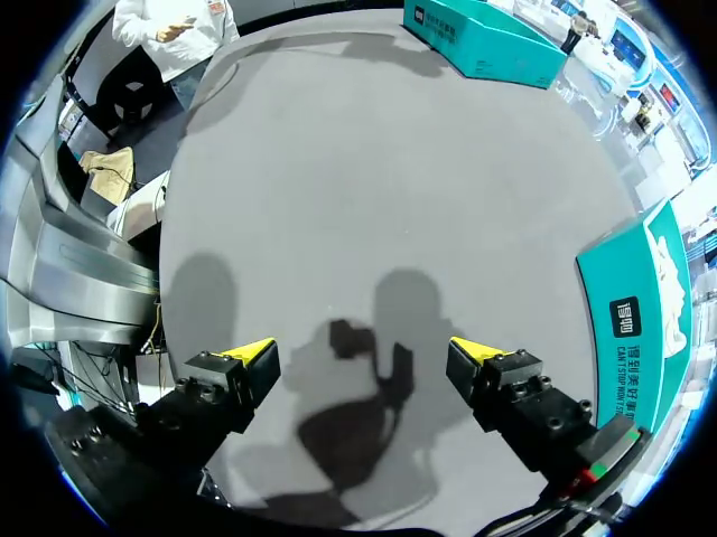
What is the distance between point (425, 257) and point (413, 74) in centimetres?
37.8

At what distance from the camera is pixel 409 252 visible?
262mm

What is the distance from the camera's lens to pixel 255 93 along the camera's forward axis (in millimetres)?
358

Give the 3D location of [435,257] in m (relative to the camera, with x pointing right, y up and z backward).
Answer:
(0.080, 0.000, -0.259)

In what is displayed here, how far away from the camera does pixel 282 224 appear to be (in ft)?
0.903

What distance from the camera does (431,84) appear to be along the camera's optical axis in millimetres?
348

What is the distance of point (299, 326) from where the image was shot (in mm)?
243

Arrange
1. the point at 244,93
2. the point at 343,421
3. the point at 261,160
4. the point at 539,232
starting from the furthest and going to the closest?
the point at 244,93, the point at 261,160, the point at 539,232, the point at 343,421

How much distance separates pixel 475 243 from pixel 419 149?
15.1 cm

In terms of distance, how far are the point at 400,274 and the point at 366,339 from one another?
0.078 meters

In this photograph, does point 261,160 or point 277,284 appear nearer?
point 277,284

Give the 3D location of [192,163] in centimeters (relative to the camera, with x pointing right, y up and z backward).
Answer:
(-30.3, 16.7, -31.4)

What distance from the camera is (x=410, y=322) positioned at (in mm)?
241

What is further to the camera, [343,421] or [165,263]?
[165,263]

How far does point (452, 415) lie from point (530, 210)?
287 millimetres

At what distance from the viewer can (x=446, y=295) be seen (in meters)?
0.247

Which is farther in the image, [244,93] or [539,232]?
[244,93]

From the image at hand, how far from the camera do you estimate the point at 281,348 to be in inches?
9.29

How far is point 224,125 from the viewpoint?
335 millimetres

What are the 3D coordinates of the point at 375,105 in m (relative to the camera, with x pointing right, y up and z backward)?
(0.020, 0.248, -0.329)

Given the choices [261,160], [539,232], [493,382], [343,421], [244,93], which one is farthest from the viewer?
[244,93]

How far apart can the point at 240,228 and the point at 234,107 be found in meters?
0.286

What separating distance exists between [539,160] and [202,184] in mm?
557
